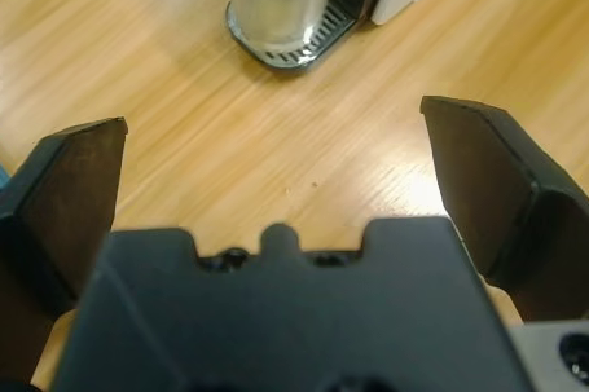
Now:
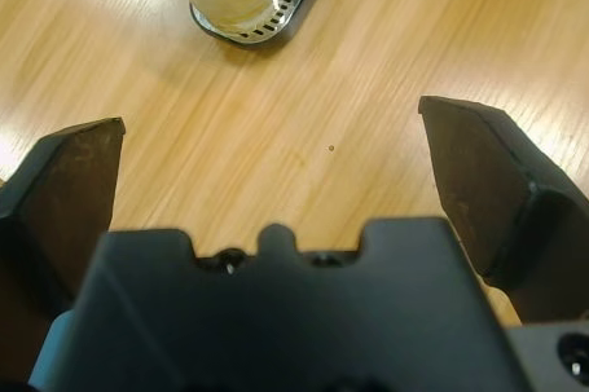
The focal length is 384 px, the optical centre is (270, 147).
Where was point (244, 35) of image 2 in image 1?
[268, 54]
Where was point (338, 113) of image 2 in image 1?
[331, 154]
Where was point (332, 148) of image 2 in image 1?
[315, 184]
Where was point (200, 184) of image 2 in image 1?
[183, 178]
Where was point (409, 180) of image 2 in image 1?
hidden
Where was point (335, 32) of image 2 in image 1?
[349, 80]
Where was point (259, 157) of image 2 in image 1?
[247, 171]
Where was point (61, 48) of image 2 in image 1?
out of view
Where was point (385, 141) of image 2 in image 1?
[364, 193]
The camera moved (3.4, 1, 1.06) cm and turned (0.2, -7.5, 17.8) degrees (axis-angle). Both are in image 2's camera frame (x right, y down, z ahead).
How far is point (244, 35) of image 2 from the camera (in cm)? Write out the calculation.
Same point in image 1: (268, 54)
Lens distortion: small
Corrected for the turn = (268, 54) rotated by (-0.2, 7.5, -17.8) degrees = (289, 52)
Disparity in x = 289 - 244 = 45 px
Pixels from centre = 289 - 270 = 19 px
Depth = (focal length * move right - pixels from centre * move ahead) / disparity = (384 * 3.4 - 19 * 1.06) / 45 = (1305.6 - 20.14) / 45 = 1285.46 / 45 = 28.6 cm
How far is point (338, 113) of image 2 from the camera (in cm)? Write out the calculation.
Same point in image 1: (331, 154)
Lens distortion: small
Corrected for the turn = (331, 154) rotated by (-0.2, 7.5, -17.8) degrees = (383, 128)
Disparity in x = 383 - 338 = 45 px
Pixels from centre = 383 - 270 = 113 px
Depth = (focal length * move right - pixels from centre * move ahead) / disparity = (384 * 3.4 - 113 * 1.06) / 45 = (1305.6 - 119.78) / 45 = 1185.82 / 45 = 26.4 cm
